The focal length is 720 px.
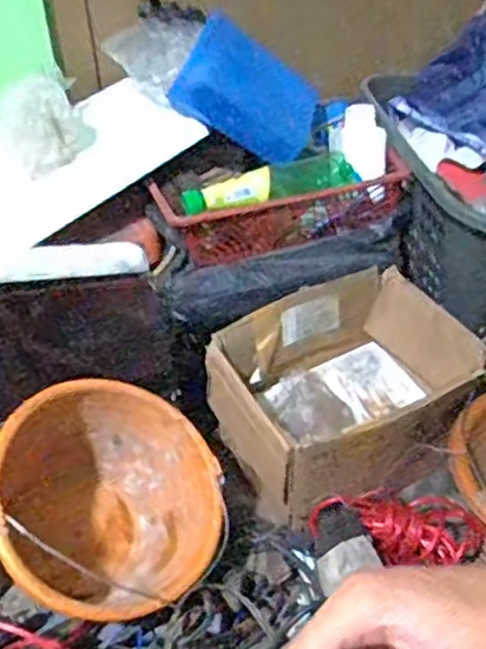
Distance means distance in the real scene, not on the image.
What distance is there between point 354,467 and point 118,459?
30.3 cm

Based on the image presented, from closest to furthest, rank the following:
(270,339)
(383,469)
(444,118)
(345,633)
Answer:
(345,633) < (383,469) < (270,339) < (444,118)

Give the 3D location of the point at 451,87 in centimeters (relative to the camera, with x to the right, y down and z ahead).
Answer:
(31.9, -35.6, 109.8)

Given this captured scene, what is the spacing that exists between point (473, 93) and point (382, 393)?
0.494 meters

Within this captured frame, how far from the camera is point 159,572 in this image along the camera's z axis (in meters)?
0.824

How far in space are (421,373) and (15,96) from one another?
0.599m

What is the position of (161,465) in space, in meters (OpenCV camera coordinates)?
(-0.097, 0.173, 0.886)

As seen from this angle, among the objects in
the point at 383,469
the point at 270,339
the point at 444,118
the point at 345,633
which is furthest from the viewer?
the point at 444,118

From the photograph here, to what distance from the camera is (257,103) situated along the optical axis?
38.56 inches

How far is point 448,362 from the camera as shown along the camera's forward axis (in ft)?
3.092

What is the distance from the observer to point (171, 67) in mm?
936

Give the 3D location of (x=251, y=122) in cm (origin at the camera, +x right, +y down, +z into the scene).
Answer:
(1.6, -26.1, 97.9)

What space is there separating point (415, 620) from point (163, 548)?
61.4 centimetres

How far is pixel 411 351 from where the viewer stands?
984 mm

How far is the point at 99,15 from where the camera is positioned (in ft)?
3.344

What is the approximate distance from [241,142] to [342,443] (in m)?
0.436

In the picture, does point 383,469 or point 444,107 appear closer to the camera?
point 383,469

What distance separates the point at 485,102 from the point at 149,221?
546 millimetres

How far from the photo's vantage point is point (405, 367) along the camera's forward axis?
1004 mm

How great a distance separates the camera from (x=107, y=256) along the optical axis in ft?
2.405

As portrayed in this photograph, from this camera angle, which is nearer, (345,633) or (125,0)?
(345,633)

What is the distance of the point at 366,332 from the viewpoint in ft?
3.370

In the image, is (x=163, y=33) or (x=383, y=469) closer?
(x=383, y=469)
